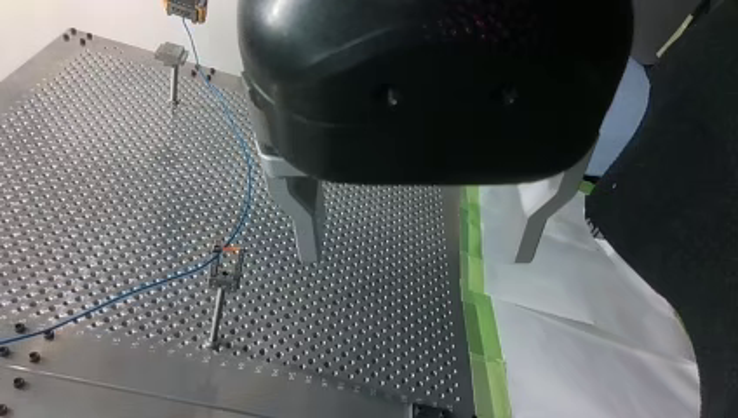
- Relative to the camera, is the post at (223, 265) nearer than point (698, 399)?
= Yes.
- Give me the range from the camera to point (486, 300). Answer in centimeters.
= 81.8
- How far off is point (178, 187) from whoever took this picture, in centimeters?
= 80.4
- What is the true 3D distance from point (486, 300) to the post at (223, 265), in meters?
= 0.436
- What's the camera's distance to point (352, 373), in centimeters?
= 65.3
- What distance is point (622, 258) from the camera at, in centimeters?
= 104.1
